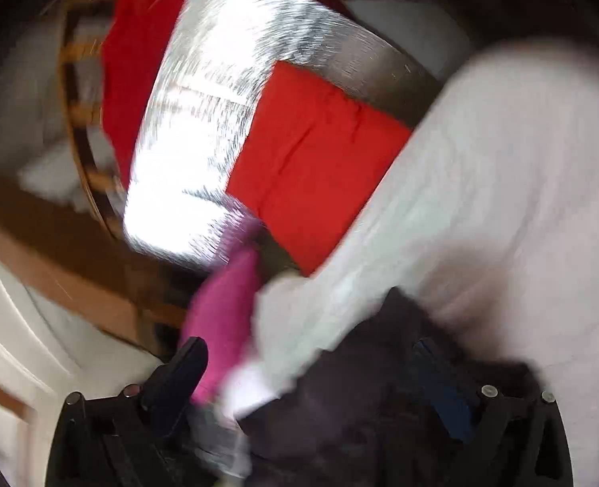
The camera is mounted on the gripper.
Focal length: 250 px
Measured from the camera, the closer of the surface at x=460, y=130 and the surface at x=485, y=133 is the surface at x=485, y=133.
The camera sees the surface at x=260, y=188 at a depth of 63 centimetres.
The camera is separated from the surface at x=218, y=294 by 60 centimetres.
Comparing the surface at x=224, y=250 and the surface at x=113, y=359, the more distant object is the surface at x=113, y=359.
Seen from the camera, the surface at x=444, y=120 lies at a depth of 28 centimetres.
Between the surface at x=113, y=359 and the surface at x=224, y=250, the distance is 419 centimetres.
